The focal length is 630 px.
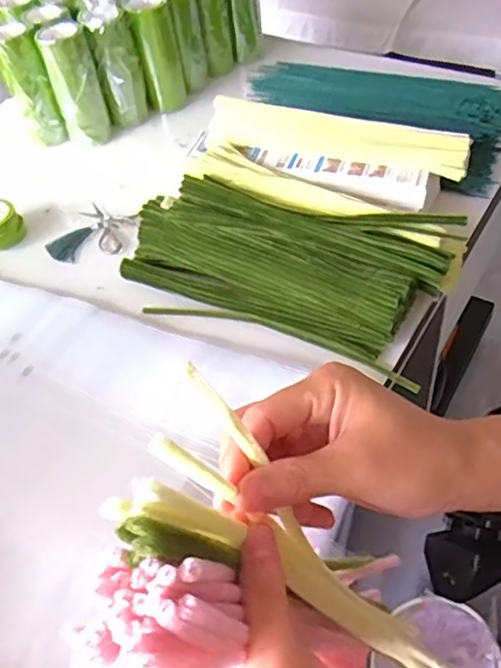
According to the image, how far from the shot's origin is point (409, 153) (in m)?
0.690

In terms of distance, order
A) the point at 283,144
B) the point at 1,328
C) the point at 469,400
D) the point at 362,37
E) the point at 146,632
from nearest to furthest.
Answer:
the point at 146,632, the point at 1,328, the point at 283,144, the point at 469,400, the point at 362,37

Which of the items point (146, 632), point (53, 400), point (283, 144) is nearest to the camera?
point (146, 632)

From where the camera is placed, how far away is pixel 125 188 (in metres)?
0.815

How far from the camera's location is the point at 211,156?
73.8 cm

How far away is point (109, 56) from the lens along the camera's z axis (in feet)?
2.844

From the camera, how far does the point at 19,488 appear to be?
1.762 feet

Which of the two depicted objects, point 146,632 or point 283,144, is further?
point 283,144

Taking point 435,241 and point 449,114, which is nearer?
point 435,241

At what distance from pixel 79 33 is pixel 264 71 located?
30.6 centimetres

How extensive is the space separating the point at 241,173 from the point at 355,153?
135 millimetres

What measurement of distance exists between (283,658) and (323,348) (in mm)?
399

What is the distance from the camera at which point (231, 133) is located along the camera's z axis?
0.762m

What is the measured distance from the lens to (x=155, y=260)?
68.8cm

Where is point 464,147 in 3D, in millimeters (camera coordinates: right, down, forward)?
(239, -209, 687)

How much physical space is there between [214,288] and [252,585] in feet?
1.463

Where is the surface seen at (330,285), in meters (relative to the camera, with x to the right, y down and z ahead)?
(0.077, -0.046, 0.600)

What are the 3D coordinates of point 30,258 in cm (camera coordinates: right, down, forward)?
(-26.0, -9.0, 76.3)

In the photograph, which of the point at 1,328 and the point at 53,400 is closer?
the point at 53,400

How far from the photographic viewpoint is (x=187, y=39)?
3.121 ft

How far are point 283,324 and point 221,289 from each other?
7.9cm

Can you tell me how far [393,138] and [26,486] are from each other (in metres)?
0.517

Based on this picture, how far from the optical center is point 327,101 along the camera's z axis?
917mm
